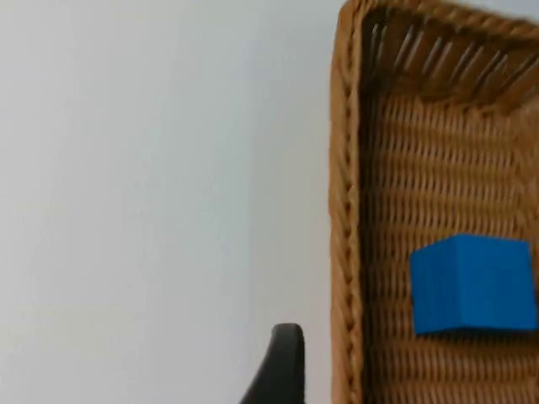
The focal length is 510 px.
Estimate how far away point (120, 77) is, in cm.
32.3
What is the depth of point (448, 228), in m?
0.356
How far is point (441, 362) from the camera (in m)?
0.332
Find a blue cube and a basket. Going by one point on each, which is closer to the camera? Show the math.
Blue cube: at (472, 281), depth ≈ 28.9 cm
Basket: at (434, 147), depth ≈ 37.3 cm
Compare the depths: 28.9 < 37.3
Answer: blue cube
